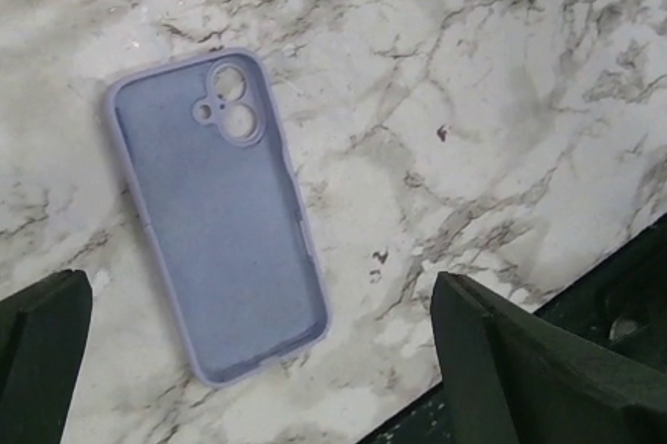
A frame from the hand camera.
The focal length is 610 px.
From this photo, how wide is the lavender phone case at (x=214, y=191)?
0.078 m.
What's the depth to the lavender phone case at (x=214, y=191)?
0.287 m.
